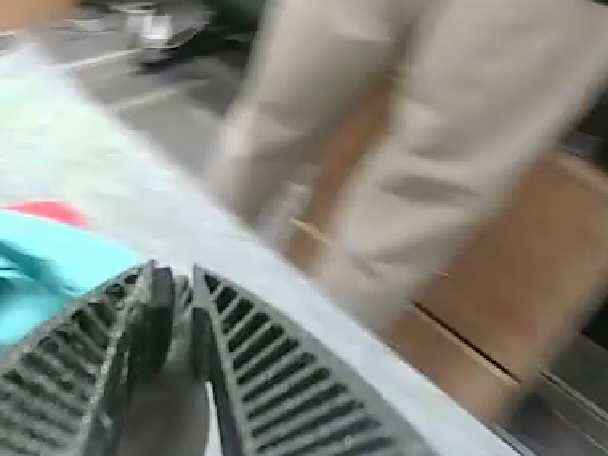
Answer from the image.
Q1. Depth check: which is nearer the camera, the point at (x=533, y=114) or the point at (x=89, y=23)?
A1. The point at (x=533, y=114)

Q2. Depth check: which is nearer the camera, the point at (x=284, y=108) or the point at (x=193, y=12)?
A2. The point at (x=284, y=108)

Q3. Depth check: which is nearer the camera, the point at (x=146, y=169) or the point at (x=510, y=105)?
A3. The point at (x=146, y=169)

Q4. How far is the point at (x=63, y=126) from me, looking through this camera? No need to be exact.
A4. 64 cm

